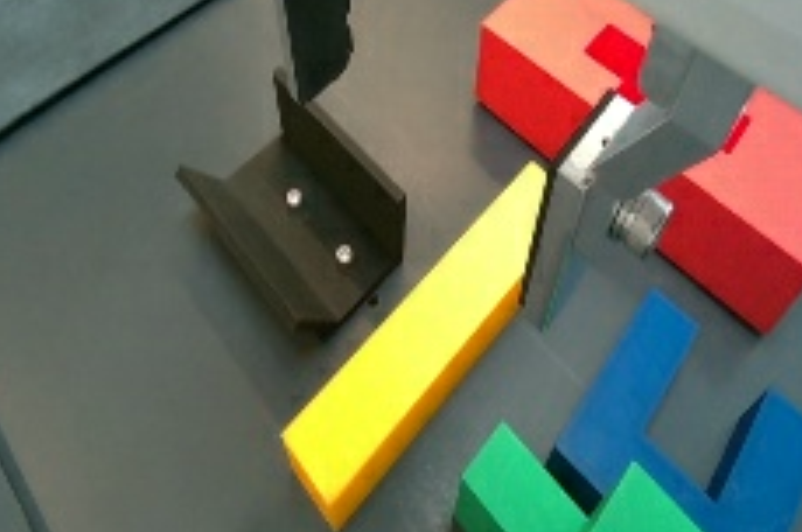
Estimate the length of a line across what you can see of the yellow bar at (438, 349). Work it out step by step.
Real span: about 4.7 cm
Opposite edges: (394, 312), (464, 370)
Span in the image = sqrt((464 - 394)^2 + (370 - 312)^2) = 91 px
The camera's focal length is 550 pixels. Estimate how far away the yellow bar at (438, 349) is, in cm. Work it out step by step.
Distance = focal length * real span / span in the image = 550 * 4.7 / 91 = 28.4 cm
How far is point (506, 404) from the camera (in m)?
0.314
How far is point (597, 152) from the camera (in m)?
0.107
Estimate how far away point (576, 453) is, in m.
0.270
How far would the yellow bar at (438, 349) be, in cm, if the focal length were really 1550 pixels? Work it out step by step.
Distance = focal length * real span / span in the image = 1550 * 4.7 / 91 = 80.1 cm
